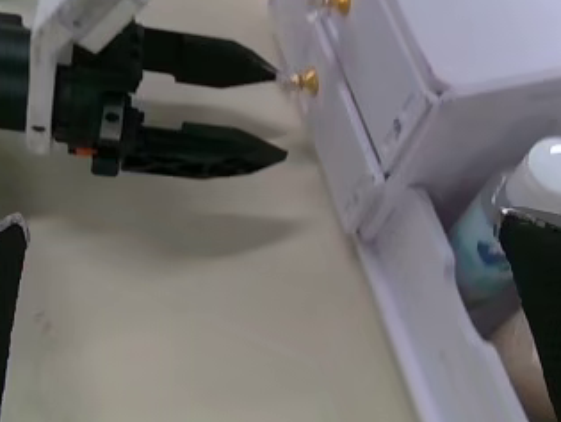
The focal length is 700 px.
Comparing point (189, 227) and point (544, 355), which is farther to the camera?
point (189, 227)

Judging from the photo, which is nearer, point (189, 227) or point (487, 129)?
point (487, 129)

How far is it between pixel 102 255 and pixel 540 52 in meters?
0.202

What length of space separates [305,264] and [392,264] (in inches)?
1.75

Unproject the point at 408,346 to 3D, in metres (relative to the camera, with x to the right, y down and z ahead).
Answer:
(0.055, 0.058, 0.313)

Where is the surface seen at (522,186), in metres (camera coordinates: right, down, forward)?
(0.083, -0.009, 0.252)

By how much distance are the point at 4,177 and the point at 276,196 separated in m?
0.135

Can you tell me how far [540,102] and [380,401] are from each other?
0.143 metres

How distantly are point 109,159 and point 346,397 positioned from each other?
145 millimetres

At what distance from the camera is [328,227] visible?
1.152 ft

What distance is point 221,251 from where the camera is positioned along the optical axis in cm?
33.4

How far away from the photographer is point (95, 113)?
28.3 cm

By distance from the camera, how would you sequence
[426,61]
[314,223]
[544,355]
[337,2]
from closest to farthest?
1. [544,355]
2. [426,61]
3. [337,2]
4. [314,223]

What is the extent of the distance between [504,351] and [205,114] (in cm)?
18.5

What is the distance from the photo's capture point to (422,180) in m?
0.291

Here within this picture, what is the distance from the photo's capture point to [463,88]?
0.246 metres

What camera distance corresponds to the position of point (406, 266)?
0.304 m

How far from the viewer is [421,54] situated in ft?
0.831

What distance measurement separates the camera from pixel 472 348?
0.881 feet

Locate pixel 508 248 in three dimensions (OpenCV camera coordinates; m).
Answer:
(0.034, 0.005, 0.109)

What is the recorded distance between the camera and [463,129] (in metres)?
0.264

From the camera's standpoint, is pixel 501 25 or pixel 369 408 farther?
pixel 369 408

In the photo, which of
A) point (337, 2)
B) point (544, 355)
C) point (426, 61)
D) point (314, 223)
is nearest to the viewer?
point (544, 355)
